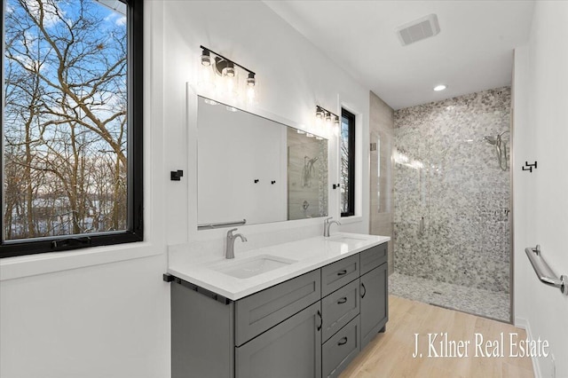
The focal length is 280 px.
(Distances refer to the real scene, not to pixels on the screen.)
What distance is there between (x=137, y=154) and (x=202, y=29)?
84cm

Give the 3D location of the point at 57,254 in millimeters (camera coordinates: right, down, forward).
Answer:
(-909, 261, 1112)

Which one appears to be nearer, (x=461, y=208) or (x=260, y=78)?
(x=260, y=78)

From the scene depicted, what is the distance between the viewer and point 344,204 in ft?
10.5

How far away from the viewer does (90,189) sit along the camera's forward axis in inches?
50.1

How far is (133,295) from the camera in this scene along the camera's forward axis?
129 centimetres

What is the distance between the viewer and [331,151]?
9.16 ft

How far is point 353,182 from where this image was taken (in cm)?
335

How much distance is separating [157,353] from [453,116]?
4250 millimetres

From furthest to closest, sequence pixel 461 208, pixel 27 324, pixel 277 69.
pixel 461 208 > pixel 277 69 > pixel 27 324

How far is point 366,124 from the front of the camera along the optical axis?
11.4 feet

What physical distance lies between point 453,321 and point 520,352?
0.56 meters

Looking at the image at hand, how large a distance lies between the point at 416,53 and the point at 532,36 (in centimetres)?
85

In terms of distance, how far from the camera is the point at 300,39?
240cm

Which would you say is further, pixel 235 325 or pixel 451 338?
pixel 451 338

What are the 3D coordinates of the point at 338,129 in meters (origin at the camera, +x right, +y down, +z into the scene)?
(0.56, -0.61, 2.86)

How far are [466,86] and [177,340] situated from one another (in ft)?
13.2

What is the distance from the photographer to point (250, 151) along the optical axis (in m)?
1.95

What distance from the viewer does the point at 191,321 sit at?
1324 millimetres

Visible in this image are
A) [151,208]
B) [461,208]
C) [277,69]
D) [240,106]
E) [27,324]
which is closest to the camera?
[27,324]

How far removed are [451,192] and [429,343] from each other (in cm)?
226

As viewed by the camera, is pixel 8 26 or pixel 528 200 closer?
pixel 8 26

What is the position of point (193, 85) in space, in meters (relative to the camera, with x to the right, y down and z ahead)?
(-0.50, -0.58, 1.55)
